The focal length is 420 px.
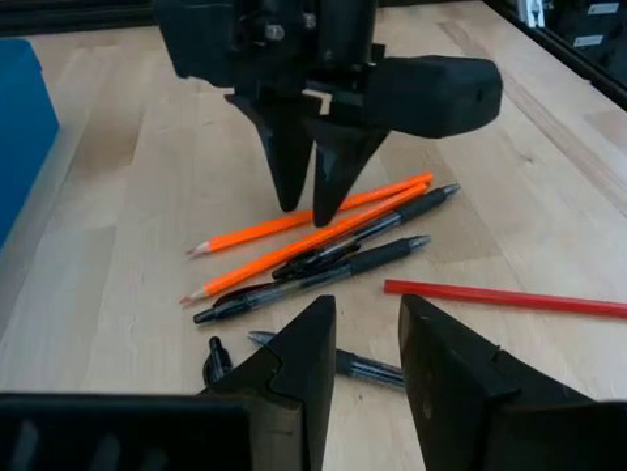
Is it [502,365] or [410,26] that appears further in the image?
[410,26]

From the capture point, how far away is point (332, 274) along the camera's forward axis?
0.237m

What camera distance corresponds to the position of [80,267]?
25.5cm

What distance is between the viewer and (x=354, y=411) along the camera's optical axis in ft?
0.618

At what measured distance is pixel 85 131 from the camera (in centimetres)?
36.2

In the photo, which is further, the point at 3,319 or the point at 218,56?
the point at 3,319

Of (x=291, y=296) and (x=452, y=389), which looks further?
(x=291, y=296)

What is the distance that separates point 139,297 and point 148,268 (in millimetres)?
21

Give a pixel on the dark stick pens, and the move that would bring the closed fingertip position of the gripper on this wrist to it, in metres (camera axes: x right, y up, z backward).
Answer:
(327,267), offset (-0.007, 0.002, -0.131)

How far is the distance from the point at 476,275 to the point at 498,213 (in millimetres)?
58

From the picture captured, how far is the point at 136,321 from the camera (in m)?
0.227

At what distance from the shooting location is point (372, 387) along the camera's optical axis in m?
0.196

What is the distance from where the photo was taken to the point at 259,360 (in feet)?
0.226

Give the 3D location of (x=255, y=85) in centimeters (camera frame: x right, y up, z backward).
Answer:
(-3.1, 7.9, -22.6)

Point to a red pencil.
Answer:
(550, 301)

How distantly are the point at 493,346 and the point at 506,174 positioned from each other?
0.851 feet

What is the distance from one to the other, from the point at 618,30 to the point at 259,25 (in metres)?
0.686

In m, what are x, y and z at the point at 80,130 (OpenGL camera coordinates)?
(-0.197, 0.089, -0.364)

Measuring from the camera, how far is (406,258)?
250 mm
